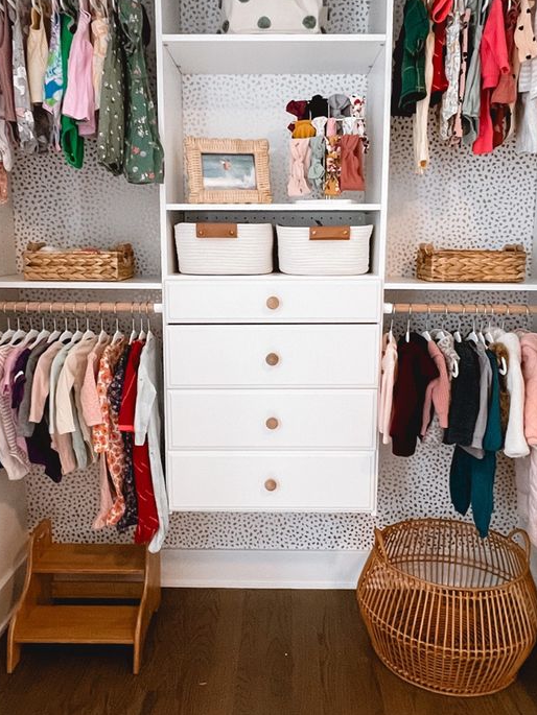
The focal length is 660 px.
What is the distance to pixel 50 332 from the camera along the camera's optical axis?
88.7 inches

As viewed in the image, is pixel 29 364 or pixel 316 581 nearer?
pixel 29 364

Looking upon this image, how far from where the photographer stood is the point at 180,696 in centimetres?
203

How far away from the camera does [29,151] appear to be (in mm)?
2037

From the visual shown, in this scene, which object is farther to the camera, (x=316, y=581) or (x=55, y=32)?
(x=316, y=581)

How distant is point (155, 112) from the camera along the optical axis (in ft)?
6.44

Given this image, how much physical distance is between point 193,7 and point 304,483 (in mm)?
1645

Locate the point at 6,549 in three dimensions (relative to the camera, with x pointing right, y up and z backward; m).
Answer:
(-0.93, -0.68, -2.37)

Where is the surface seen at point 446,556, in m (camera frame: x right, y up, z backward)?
(0.66, -0.74, -2.45)

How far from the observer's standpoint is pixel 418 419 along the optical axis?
2044mm

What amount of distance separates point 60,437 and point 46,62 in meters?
1.13

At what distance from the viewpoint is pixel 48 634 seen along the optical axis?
84.3 inches

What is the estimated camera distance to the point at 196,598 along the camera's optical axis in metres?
2.53

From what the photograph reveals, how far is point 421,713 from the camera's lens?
1970mm

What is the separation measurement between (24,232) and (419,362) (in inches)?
57.9

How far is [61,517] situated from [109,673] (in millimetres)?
677

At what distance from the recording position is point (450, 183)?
90.9 inches

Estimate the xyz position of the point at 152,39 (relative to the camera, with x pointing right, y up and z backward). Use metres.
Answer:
(-0.40, 1.11, -2.24)

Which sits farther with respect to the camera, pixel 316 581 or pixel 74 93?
pixel 316 581

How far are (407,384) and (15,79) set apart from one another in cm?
147

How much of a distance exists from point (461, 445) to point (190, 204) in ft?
3.66
